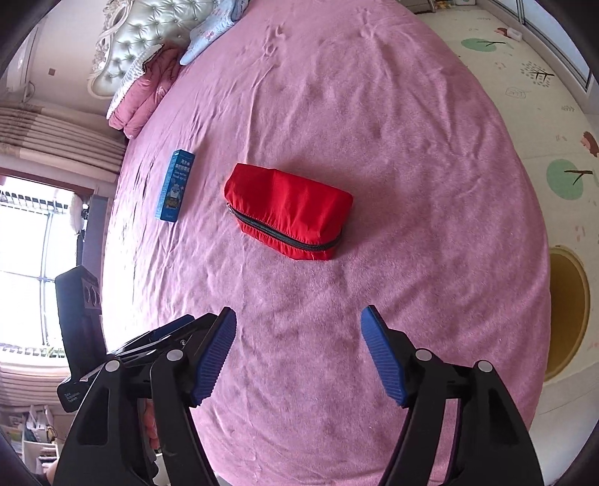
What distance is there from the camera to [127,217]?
868 mm

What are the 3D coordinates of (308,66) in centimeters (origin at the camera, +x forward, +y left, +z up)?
(31.4, -1.9, 33.2)

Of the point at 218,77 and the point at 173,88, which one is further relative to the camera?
the point at 173,88

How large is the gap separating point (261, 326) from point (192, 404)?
0.239 m

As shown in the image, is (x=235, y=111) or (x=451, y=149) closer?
(x=451, y=149)

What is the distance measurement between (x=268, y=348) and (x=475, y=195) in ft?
0.997

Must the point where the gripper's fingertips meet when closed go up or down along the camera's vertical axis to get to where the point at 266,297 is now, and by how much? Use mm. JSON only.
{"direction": "down", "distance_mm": 23}

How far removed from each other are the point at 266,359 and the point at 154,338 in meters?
0.149

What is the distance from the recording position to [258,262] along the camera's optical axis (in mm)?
312

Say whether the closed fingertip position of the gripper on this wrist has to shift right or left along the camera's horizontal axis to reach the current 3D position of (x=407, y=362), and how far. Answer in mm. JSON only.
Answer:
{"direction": "right", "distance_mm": 41}

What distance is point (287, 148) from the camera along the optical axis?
0.314 metres

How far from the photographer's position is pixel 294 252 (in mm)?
263

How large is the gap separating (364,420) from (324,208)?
23.7 cm

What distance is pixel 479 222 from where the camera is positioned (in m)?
0.170

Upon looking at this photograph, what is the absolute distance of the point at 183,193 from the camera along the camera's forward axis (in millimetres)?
493

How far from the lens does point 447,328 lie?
174 mm

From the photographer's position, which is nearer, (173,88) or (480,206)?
(480,206)

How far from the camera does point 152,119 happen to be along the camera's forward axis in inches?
41.03

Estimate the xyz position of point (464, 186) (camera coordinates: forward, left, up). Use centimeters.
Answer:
(18.0, -16.7, 6.5)

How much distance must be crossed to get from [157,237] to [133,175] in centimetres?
74.3

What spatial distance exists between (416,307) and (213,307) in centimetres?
31.1

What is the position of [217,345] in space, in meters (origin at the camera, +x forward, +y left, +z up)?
(0.092, 0.036, -0.042)

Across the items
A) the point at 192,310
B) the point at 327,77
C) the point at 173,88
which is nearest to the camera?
the point at 327,77

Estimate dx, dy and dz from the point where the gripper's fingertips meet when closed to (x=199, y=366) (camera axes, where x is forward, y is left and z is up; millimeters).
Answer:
(-56, 38, -7)

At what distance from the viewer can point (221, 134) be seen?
1.411 feet

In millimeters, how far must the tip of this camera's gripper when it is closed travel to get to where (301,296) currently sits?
139

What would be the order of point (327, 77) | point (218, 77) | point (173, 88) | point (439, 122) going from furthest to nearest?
point (173, 88) > point (218, 77) > point (327, 77) > point (439, 122)
